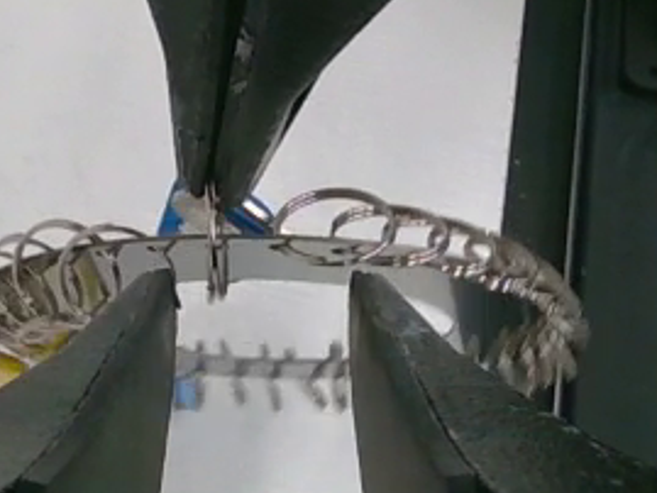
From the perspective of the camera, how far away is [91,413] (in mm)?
91

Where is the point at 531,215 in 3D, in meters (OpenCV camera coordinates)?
(0.091, -0.014, 0.442)

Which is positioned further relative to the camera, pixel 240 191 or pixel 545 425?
pixel 240 191

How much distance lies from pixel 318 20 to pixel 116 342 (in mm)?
47

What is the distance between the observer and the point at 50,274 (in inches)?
7.99

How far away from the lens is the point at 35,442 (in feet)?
0.27

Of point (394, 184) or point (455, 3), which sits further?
point (455, 3)

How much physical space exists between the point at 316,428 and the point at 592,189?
6.59 inches

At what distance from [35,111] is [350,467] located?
20.3 cm

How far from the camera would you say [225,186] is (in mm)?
168

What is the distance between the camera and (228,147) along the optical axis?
0.16 m

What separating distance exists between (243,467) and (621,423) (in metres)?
0.16

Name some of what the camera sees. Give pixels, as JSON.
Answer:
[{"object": "flat grey metal ring", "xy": [460, 247]}]

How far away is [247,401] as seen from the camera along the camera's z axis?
1.287 feet

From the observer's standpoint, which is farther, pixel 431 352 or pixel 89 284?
pixel 89 284

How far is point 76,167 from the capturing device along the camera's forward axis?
1.341 feet

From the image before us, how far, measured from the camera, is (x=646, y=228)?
0.44 metres

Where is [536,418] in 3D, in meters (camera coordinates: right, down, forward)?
(0.019, 0.016, 0.093)
